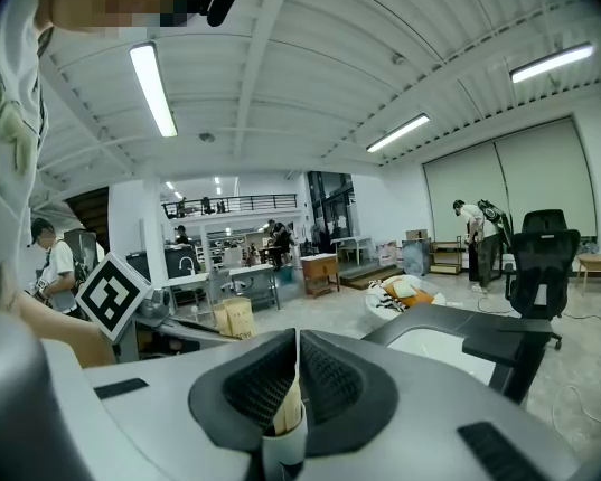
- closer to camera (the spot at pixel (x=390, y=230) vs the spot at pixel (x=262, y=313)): the spot at pixel (x=262, y=313)
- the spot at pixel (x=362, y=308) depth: 8.3 feet
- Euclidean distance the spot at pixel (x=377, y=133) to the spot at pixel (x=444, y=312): 11.8 feet
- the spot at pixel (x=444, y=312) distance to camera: 1.7 feet
